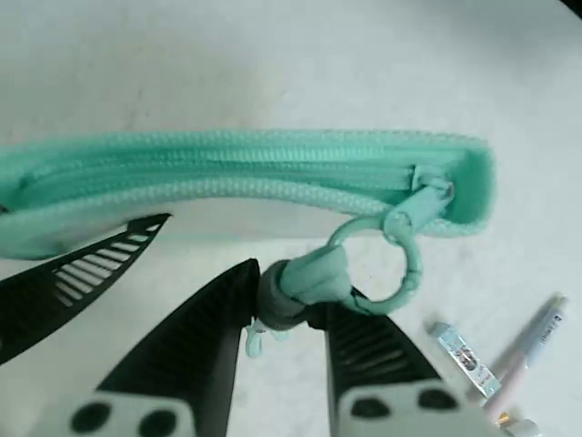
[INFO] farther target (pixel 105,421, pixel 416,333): pixel 416,333
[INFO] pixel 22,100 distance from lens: 28.7 centimeters
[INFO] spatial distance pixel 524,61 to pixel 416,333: 23.9 centimeters
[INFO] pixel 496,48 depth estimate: 33.6 centimeters
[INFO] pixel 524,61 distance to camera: 33.9 centimeters
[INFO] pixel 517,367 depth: 32.1 centimeters
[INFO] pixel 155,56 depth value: 30.1 centimeters
